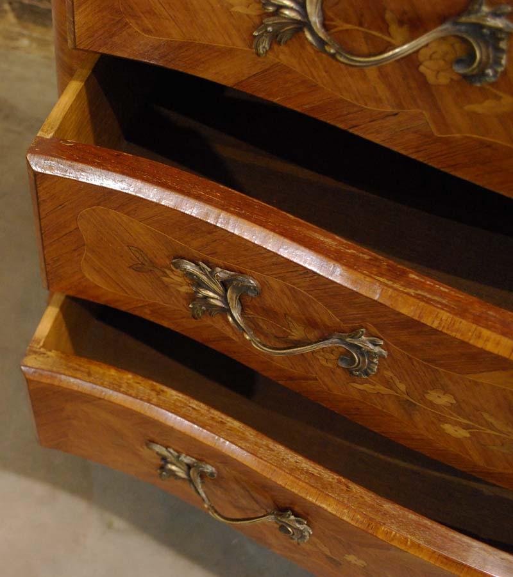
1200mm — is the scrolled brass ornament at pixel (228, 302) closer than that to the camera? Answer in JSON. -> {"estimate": true}
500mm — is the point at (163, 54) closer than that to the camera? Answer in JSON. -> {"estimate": false}
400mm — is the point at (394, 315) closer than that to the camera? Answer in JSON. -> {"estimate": false}
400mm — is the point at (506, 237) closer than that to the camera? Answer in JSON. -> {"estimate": false}
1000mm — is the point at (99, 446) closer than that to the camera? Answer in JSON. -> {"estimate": true}
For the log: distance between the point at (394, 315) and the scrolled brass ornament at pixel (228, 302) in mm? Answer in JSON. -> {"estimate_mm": 111}
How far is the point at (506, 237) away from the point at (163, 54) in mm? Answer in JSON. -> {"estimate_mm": 269}
